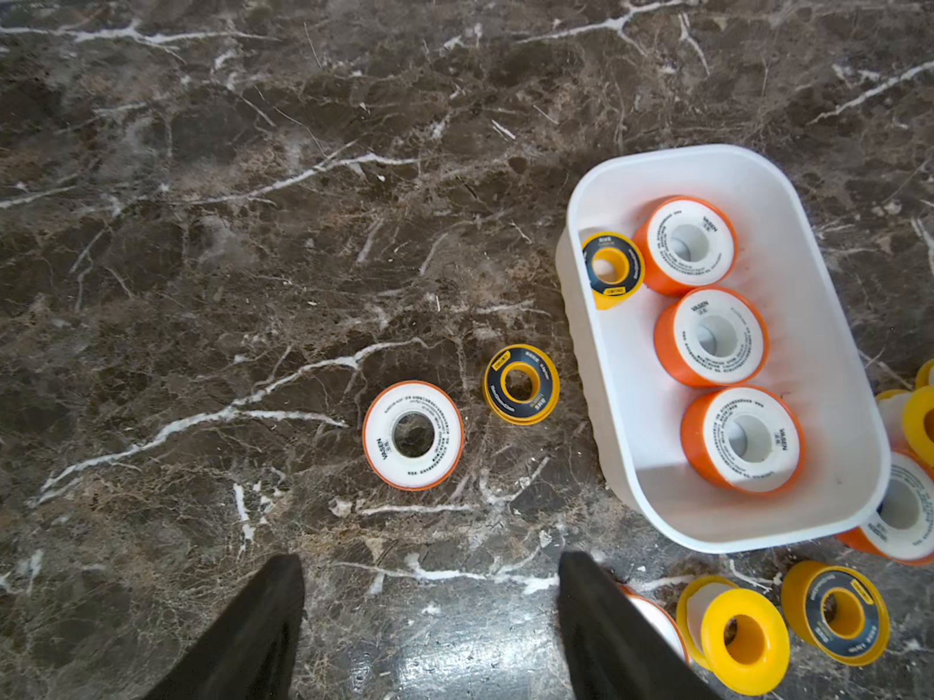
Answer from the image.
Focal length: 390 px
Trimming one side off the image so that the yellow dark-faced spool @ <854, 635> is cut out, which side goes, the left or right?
right
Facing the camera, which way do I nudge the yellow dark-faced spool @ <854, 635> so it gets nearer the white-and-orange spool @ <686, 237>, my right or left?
right
